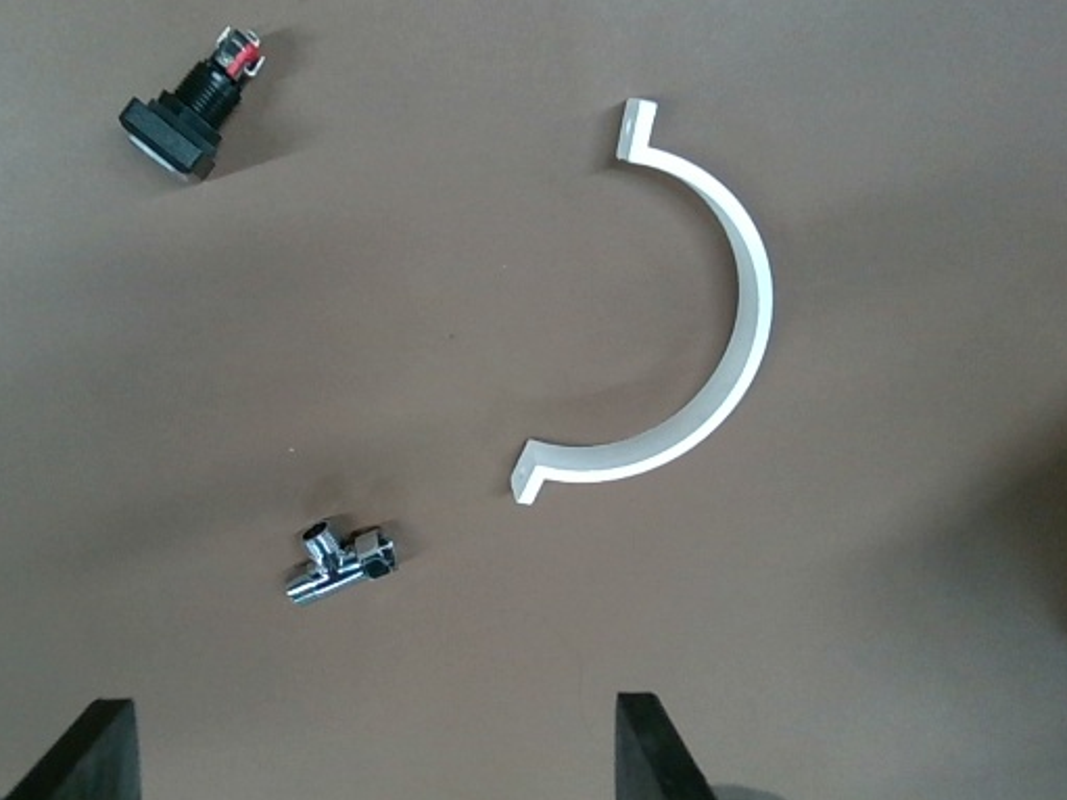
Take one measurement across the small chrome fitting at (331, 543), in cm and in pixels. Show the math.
True size ≈ 3.7 cm
Opposite edges: (324, 521), (346, 585)
Apparent size = √((346 - 324)² + (585 - 521)²) = 68 px
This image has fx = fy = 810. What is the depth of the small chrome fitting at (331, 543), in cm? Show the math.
Depth = focal length × true size / apparent size = 810 × 3.7 / 68 = 44.1 cm
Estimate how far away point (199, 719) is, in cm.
46.9
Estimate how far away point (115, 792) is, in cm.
14.0
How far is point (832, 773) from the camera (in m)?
0.500
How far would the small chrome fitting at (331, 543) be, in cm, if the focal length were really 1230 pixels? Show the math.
Depth = focal length × true size / apparent size = 1230 × 3.7 / 68 = 66.9 cm
